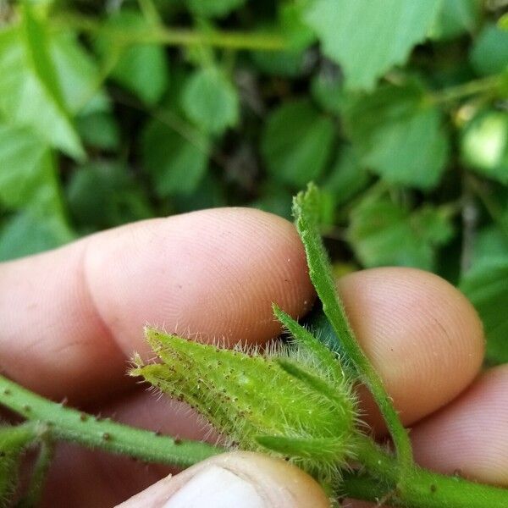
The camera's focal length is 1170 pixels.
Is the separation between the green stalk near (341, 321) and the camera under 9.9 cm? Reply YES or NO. NO
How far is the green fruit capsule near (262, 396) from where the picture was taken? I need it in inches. That's 4.8 in.
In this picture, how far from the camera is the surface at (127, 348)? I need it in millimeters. Maybe 161 mm.
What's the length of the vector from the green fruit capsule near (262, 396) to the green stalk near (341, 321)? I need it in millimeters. The distance is about 12 mm.
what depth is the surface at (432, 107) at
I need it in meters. Approximately 0.175 m.
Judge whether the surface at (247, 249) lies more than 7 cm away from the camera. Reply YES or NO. YES
